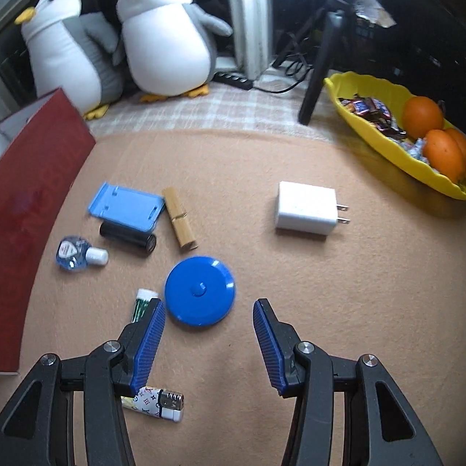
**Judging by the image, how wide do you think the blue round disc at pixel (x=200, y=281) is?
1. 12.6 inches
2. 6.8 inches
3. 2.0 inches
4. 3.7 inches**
3.

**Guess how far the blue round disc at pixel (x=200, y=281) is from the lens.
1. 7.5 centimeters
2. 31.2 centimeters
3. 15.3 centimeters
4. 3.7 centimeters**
3.

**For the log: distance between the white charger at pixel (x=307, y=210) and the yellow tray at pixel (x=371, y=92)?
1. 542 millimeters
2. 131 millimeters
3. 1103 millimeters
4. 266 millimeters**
4.

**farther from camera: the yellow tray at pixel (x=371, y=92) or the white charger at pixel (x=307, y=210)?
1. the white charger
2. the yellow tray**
2.

